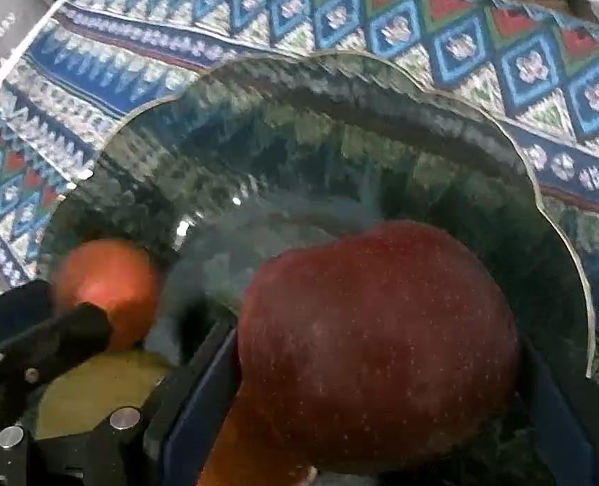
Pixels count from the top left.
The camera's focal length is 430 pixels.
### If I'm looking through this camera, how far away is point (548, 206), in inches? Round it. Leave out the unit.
6

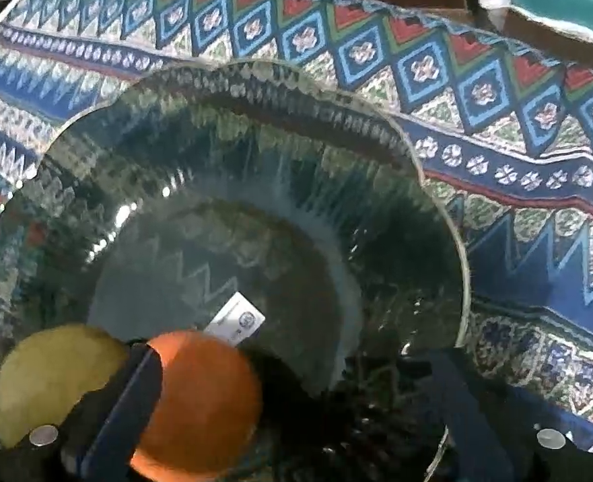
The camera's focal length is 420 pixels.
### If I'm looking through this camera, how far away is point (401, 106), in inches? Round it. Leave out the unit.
8

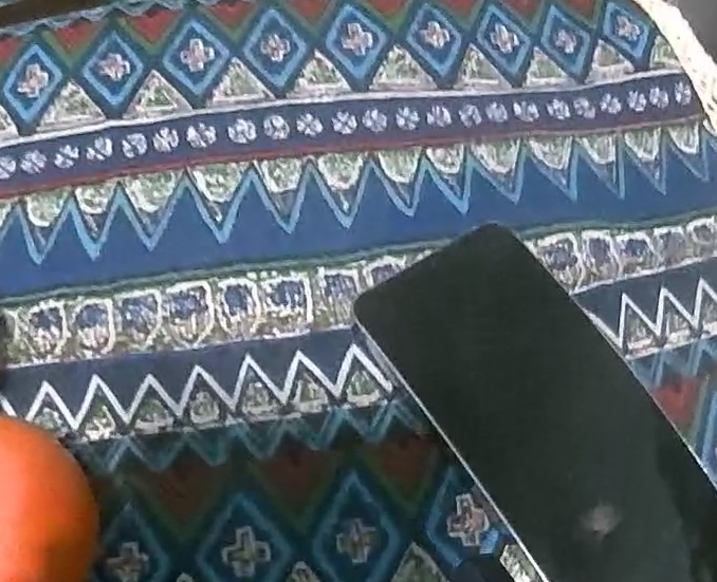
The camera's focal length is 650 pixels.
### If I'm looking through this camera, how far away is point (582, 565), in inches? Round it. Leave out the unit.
7

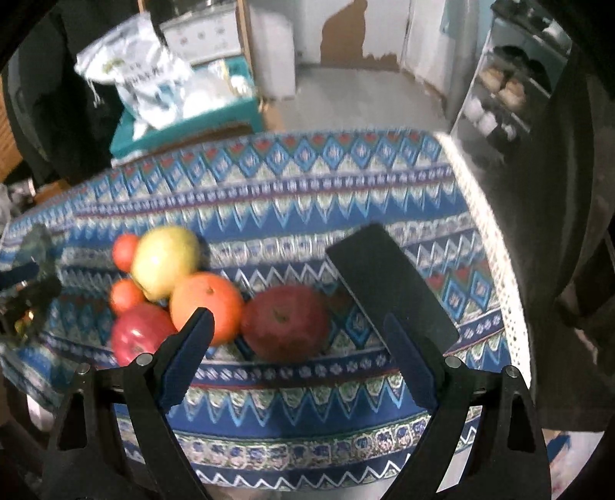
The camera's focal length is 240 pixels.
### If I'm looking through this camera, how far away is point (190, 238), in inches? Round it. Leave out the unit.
8

